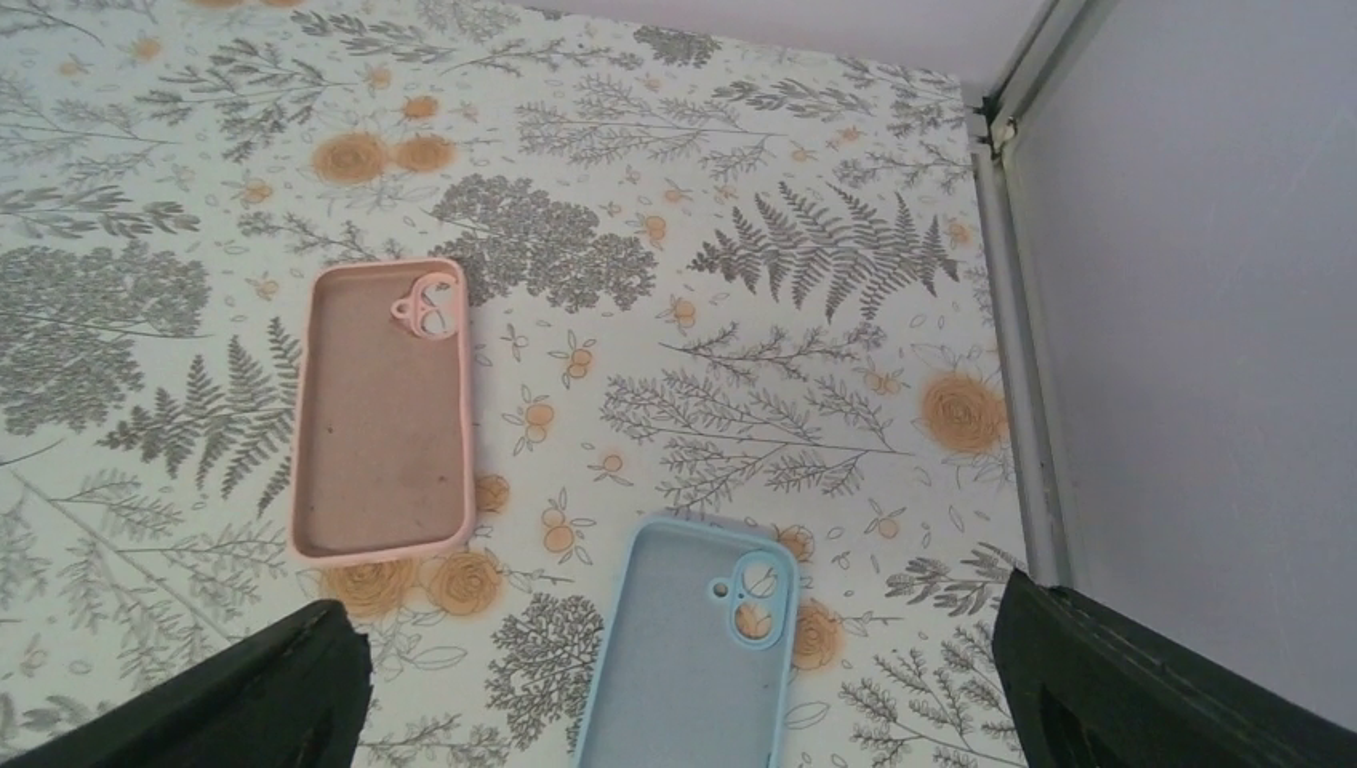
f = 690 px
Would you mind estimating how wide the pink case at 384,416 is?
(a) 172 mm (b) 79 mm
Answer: b
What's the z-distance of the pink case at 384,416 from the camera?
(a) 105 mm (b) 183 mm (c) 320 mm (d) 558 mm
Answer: c
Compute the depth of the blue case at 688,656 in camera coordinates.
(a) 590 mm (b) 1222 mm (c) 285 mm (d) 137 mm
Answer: c
